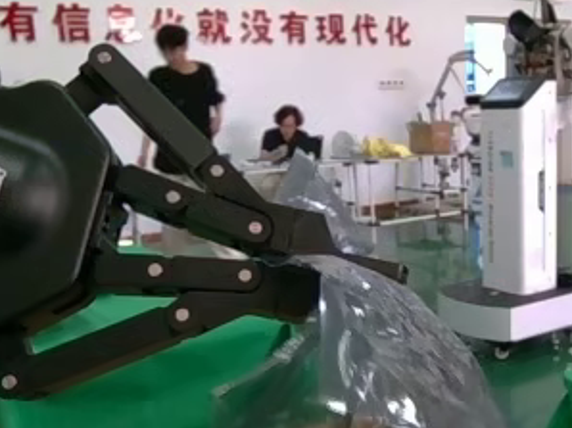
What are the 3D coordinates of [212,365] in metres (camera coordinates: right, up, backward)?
(-0.133, -0.282, -1.411)

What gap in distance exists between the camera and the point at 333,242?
24.1cm

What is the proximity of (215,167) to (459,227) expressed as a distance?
5.764 metres

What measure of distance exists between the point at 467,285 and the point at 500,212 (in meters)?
0.424

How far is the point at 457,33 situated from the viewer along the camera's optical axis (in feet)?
22.043

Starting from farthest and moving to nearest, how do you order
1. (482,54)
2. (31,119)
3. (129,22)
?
(482,54)
(129,22)
(31,119)

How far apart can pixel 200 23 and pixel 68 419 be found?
5076mm

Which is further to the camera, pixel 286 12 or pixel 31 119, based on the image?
pixel 286 12

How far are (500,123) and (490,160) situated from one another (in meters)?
0.164

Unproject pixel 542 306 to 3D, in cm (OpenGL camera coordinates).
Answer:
(107.4, -38.6, -303.5)

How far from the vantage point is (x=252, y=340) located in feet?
4.693

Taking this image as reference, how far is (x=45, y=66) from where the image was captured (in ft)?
18.940

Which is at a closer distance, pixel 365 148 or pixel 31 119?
pixel 31 119

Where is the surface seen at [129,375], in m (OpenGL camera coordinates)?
(-0.269, -0.284, -1.351)

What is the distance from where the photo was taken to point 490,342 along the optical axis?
313.5cm

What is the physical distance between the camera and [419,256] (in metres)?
5.026

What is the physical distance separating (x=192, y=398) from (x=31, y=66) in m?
4.829

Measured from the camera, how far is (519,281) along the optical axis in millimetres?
3108

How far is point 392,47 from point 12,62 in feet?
9.792

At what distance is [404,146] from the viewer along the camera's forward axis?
6.500 m

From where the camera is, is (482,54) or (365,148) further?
(482,54)

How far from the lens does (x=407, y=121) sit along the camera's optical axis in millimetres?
6583

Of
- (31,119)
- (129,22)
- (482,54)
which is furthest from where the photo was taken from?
(482,54)
